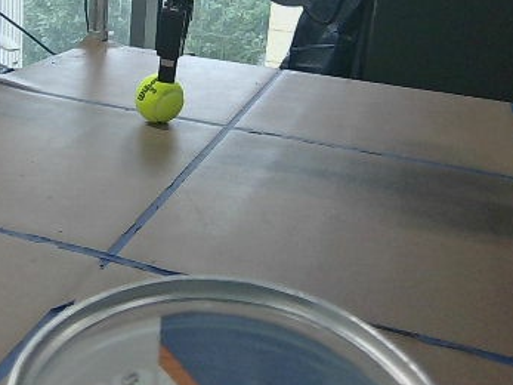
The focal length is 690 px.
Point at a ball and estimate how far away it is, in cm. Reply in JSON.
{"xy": [158, 98], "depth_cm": 91.6}
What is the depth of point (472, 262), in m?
0.620
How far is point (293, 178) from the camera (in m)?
0.787
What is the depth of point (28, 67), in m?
1.196
